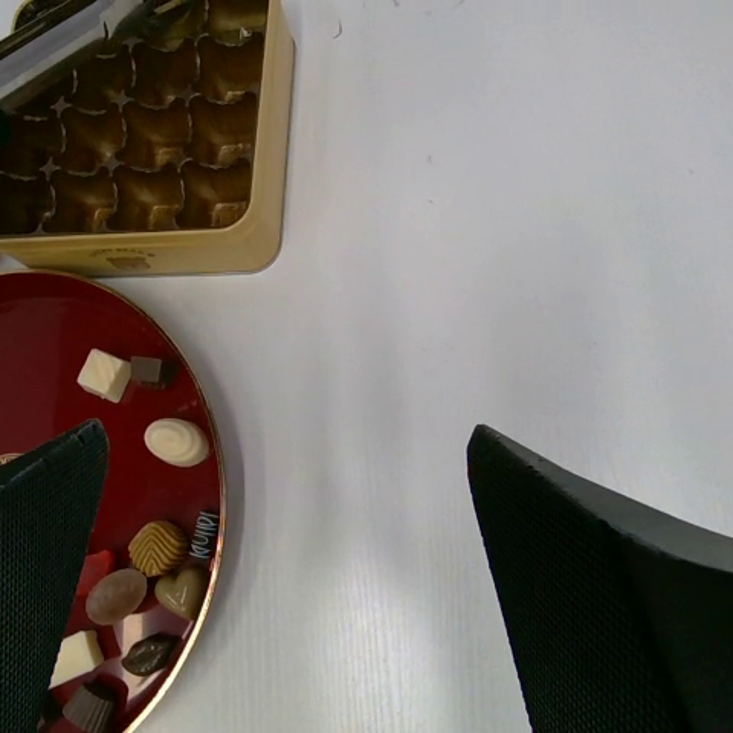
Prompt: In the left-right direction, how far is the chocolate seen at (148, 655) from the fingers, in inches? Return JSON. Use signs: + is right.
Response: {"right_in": -3.0}

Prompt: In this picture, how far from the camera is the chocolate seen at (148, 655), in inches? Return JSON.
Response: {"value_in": 12.5}

